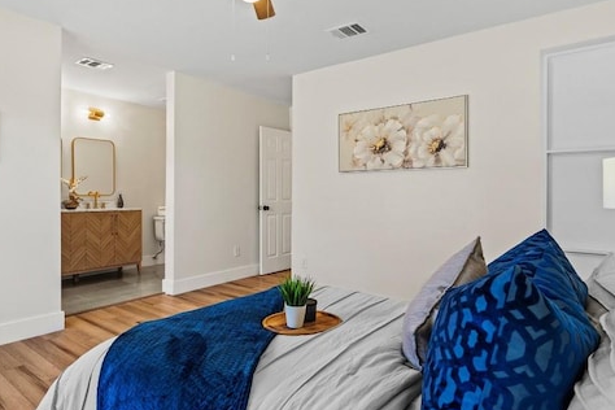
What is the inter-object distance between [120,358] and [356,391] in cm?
84

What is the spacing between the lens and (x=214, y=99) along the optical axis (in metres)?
4.82

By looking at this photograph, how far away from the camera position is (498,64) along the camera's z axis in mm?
3349

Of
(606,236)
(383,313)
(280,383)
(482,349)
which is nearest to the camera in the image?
(482,349)

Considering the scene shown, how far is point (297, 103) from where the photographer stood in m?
4.57

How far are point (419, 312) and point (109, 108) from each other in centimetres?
569

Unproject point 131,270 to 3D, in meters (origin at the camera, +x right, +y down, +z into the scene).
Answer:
(-2.68, 0.99, 5.72)

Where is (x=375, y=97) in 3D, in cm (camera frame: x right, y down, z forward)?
(68, -110, 400)

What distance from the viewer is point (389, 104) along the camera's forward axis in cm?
391

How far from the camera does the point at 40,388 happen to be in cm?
220

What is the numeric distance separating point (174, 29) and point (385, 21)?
1.77 meters

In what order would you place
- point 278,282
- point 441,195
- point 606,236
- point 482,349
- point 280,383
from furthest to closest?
point 278,282, point 441,195, point 606,236, point 280,383, point 482,349

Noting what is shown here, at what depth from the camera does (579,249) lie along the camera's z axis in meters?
3.14

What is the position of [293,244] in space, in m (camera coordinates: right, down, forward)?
(-0.17, 0.46, 4.58)

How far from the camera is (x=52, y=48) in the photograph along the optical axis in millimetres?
3036

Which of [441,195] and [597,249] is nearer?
[597,249]

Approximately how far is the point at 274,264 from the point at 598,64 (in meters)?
4.20

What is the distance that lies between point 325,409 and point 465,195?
287 cm

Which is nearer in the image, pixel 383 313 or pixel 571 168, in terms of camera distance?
pixel 383 313

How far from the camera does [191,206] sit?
15.0 feet

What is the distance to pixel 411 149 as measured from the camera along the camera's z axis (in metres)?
3.78

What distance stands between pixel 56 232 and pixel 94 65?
201 cm

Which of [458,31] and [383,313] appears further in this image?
[458,31]
